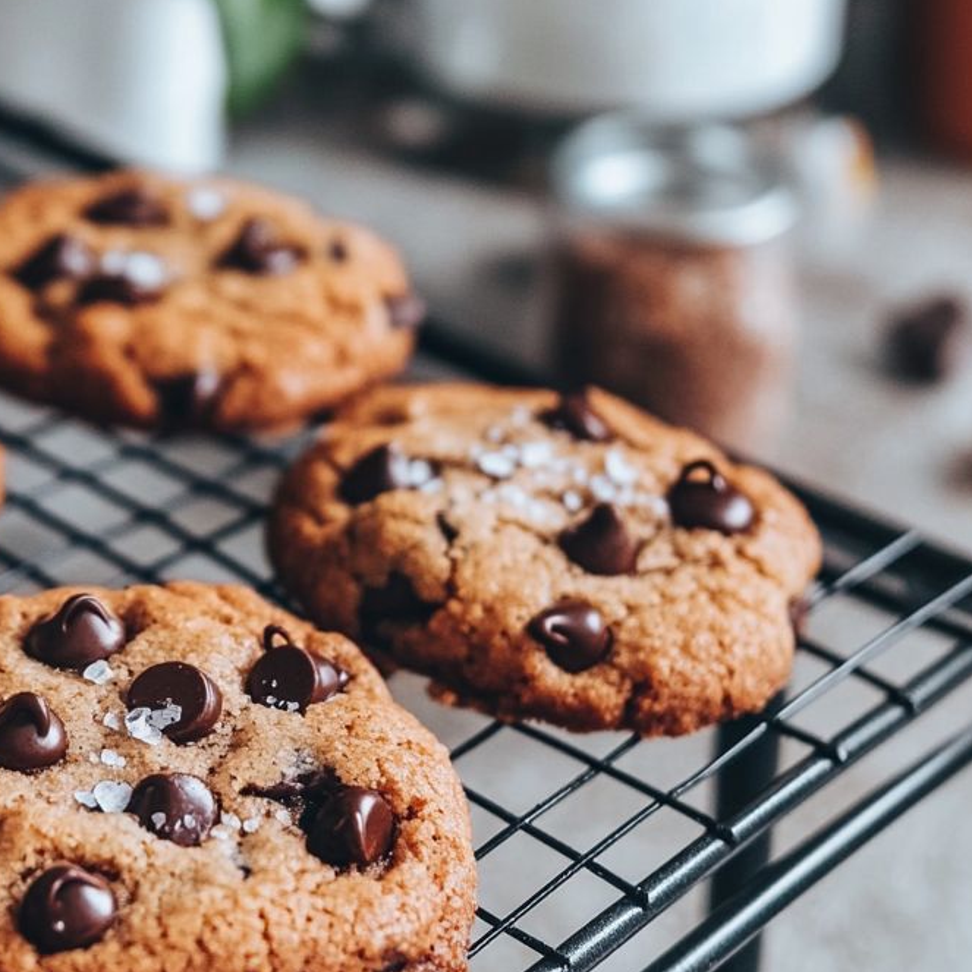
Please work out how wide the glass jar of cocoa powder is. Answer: About 2.1 inches.
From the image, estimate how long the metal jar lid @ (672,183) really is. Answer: Best guess, 2.1 inches.
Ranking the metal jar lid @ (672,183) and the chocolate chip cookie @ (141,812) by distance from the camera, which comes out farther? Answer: The metal jar lid is further.
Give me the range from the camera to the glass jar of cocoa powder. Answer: Maybe 25.8 inches.
